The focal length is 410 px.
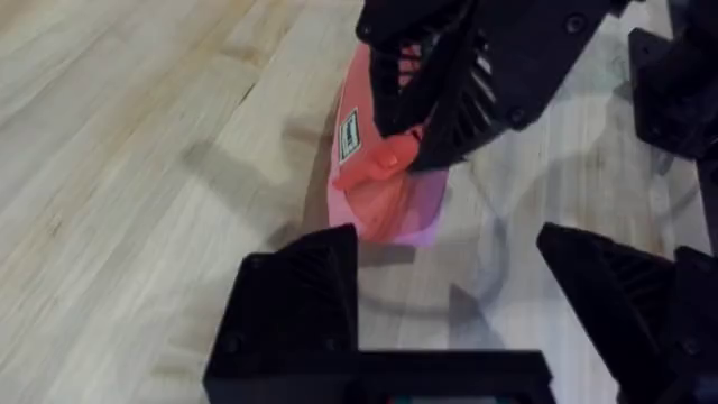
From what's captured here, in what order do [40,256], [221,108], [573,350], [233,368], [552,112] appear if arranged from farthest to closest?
[552,112] → [221,108] → [573,350] → [40,256] → [233,368]

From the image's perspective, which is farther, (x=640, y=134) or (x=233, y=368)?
(x=640, y=134)

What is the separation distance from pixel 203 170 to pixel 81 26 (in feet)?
0.61

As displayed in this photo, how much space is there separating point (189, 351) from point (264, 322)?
0.549ft

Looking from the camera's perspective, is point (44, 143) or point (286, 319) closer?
point (286, 319)

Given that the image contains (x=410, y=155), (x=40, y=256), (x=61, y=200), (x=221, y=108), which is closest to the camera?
(x=410, y=155)

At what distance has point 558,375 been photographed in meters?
0.29

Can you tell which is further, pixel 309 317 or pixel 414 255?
pixel 414 255

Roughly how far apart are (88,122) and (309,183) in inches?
6.87

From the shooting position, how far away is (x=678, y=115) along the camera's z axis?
0.44m

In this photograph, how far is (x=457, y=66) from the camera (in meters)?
0.17

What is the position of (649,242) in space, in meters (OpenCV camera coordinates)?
(0.264, 0.033, 0.367)

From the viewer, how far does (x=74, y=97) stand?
322 millimetres

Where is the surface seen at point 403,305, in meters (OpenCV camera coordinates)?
(0.034, 0.071, 0.291)

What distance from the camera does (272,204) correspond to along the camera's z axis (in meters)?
0.31

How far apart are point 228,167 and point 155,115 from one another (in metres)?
0.08

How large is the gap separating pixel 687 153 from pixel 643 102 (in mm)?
71

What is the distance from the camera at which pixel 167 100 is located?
0.34 m

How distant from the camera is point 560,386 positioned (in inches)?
11.19

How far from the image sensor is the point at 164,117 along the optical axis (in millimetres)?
329

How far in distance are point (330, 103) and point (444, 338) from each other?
222mm

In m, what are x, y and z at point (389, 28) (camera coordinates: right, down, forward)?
(0.015, -0.076, 0.174)

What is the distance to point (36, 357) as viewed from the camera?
0.759 feet
